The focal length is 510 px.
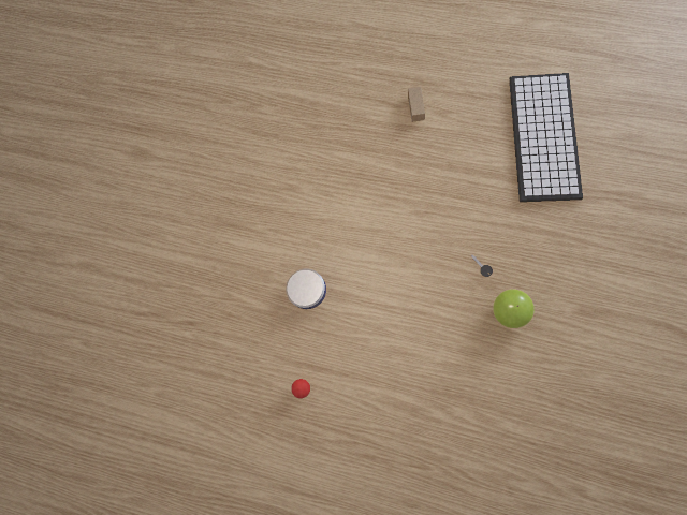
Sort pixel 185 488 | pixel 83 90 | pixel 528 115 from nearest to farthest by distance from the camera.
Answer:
pixel 185 488
pixel 528 115
pixel 83 90

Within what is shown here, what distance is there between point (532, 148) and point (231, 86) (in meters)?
0.733

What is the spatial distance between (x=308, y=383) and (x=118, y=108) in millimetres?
838

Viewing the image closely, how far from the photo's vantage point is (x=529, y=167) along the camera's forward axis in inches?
43.68

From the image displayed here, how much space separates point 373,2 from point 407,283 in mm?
716

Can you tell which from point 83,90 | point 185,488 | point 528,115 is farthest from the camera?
point 83,90

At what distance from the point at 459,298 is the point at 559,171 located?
0.353 m

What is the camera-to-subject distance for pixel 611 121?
1130 mm

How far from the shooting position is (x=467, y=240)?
3.628ft

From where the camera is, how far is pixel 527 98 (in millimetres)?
1147

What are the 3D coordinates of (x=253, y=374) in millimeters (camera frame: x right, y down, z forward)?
(-193, 253, 1093)

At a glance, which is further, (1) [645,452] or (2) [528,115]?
(2) [528,115]

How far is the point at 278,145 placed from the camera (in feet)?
3.967

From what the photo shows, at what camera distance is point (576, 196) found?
1086 millimetres

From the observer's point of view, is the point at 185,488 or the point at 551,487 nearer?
the point at 551,487

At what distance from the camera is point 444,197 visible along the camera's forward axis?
113.3 centimetres

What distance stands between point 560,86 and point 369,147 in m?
0.449

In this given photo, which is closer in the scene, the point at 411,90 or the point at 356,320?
the point at 356,320

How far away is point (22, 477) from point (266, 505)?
545mm

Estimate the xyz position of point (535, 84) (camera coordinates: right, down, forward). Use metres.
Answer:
(0.435, -0.393, 1.154)

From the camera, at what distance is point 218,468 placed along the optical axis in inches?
41.62

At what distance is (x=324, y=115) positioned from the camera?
1213 millimetres

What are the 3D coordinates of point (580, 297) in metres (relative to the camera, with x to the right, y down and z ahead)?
(0.490, 0.083, 1.052)
